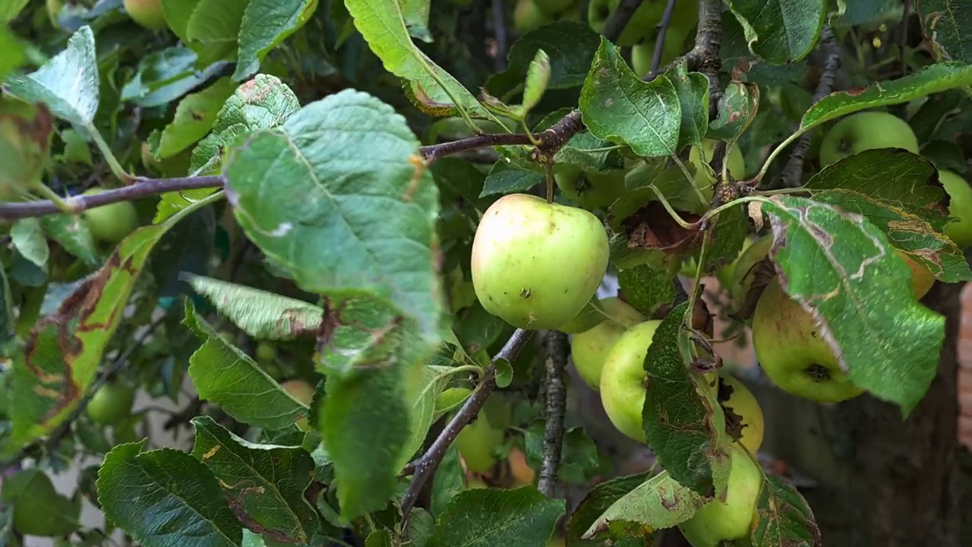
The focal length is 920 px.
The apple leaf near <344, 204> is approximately 2.4 inches in width.
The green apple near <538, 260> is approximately 2.4 inches in width.
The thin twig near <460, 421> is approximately 0.3 inches in width.
